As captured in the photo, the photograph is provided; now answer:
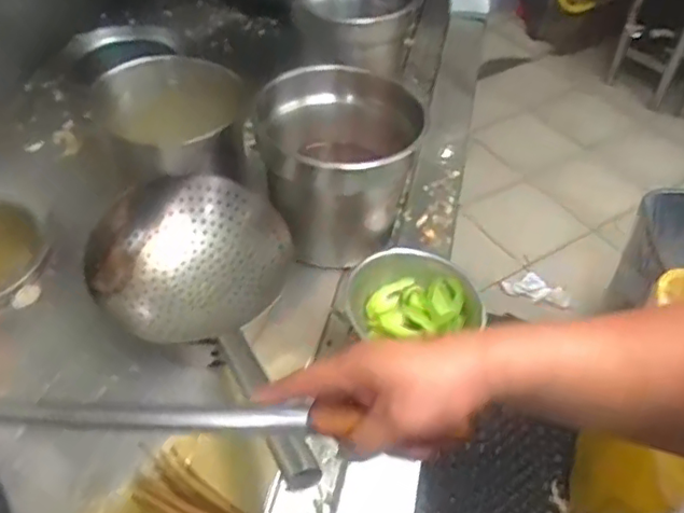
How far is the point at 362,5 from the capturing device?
1269 millimetres

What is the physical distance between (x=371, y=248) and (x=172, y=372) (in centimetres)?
35.4

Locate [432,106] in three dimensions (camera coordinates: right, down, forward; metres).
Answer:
(0.181, -0.300, 1.279)

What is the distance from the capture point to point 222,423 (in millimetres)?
454

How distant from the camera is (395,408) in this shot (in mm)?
403

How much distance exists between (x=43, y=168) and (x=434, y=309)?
76.8 cm

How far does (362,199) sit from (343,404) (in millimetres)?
477

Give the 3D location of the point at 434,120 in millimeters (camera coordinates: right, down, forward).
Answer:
(184, -270, 1271)

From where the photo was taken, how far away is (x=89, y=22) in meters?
1.630

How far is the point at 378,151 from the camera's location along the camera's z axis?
102.5cm

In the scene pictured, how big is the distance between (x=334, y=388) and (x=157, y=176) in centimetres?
59.1

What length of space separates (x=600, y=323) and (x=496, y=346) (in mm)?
81

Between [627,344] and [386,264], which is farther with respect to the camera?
[386,264]

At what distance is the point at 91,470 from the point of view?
693mm

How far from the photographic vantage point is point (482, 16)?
1.458 m

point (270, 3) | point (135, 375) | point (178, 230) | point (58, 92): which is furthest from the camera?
point (270, 3)

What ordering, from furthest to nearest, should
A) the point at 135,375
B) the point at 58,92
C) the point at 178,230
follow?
the point at 58,92
the point at 178,230
the point at 135,375

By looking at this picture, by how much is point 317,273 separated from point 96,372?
1.101 ft

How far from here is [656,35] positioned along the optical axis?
2.520m

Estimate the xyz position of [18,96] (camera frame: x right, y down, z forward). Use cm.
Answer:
(-59.2, -29.3, 115.1)

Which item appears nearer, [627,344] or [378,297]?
[627,344]

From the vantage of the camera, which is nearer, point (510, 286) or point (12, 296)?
point (12, 296)

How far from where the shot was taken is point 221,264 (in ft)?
2.949
